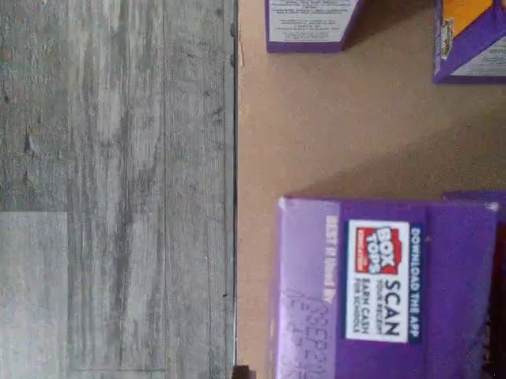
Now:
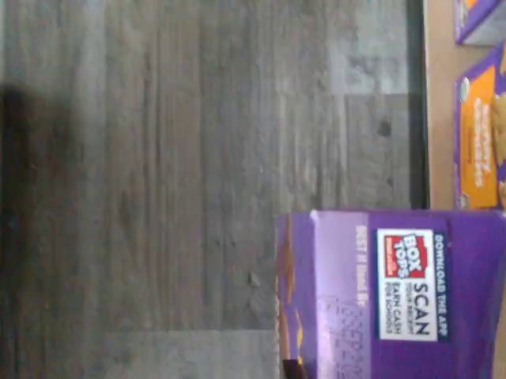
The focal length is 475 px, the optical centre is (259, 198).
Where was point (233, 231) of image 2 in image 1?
[6, 81]
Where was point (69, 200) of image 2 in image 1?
out of view
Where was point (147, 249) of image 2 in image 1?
out of view
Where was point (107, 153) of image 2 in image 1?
out of view
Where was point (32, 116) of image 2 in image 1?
out of view
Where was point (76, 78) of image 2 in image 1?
out of view
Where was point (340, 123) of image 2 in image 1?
out of view
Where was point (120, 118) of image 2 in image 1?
out of view
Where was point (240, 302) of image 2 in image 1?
[14, 175]
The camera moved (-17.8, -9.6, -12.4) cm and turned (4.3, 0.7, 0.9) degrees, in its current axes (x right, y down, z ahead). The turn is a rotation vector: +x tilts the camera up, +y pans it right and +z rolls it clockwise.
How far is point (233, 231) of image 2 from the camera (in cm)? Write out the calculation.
Same point in image 1: (6, 81)
Lens distortion: small
Corrected for the turn = (6, 81) rotated by (-4.3, -0.7, -0.9) degrees = (1, 122)
Parallax in x = 1 - 233 = -232 px
Pixels from centre = 1 - 259 = -258 px
Depth = (focal length × move right - pixels from centre × move ahead) / parallax = (475 × (-17.8) - (-258) × (-12.4)) / (-232) = (-8455 - 3199.2) / (-232) = -11654.2 / (-232) = 50.2 cm
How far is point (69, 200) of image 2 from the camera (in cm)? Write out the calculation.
Same point in image 1: out of view, so can't triangulate
Depth by eye ≈ 50.8 cm
